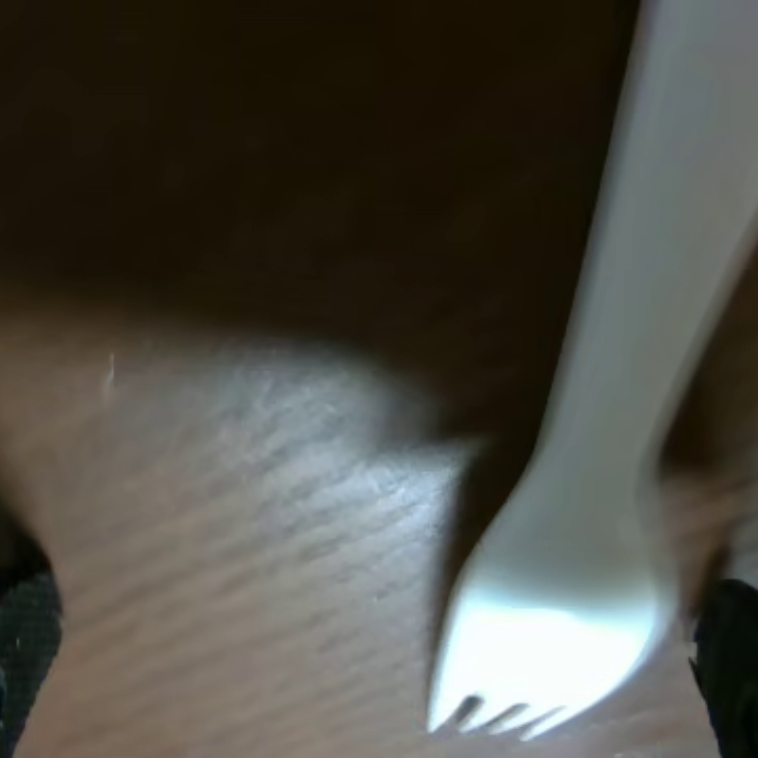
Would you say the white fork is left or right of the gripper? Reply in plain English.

Right, judging by the image.

